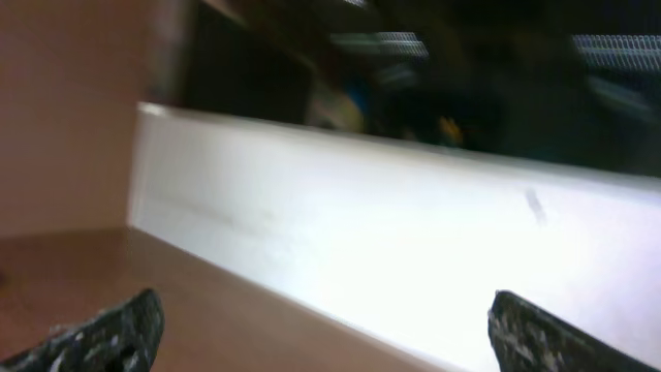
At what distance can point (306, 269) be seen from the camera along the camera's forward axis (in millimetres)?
755

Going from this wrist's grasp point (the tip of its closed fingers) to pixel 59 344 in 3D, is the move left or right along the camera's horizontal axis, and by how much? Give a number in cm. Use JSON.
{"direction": "left", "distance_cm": 5.1}

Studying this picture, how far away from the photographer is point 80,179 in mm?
905

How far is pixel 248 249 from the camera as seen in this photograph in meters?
0.832

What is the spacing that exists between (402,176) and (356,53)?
29.50 inches

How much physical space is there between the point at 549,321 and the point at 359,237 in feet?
2.069

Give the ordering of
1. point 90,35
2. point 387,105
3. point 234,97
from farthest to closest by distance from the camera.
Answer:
point 234,97
point 387,105
point 90,35

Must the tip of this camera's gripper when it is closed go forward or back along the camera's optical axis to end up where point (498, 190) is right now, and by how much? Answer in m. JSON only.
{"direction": "forward", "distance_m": 0.485}

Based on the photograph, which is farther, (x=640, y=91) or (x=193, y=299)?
(x=640, y=91)

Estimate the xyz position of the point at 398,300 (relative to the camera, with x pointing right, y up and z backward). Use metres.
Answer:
(0.139, -0.226, -0.659)

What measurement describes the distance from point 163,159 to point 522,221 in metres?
0.924

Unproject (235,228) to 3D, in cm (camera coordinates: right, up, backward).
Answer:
(-23.3, -11.1, -85.3)

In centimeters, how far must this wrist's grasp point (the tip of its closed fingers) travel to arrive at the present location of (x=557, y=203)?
58.0

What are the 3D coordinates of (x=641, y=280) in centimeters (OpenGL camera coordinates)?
(46.3, -14.0, -49.0)

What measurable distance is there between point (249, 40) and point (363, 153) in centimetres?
93.1

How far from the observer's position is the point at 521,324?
79 millimetres

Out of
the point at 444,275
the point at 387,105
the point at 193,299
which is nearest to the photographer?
the point at 444,275

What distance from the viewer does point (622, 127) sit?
752mm

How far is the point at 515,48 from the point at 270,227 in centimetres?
83.9

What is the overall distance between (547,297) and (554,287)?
0.018 m

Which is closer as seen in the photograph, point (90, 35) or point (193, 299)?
point (193, 299)

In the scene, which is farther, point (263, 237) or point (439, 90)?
point (439, 90)

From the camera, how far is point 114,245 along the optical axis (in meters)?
0.870

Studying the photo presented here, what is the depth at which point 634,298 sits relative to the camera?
0.493m

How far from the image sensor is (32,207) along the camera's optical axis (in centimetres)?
82.5

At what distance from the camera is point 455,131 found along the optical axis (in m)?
1.028

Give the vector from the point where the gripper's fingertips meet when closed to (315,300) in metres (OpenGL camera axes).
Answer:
(-0.026, -0.220, -0.650)
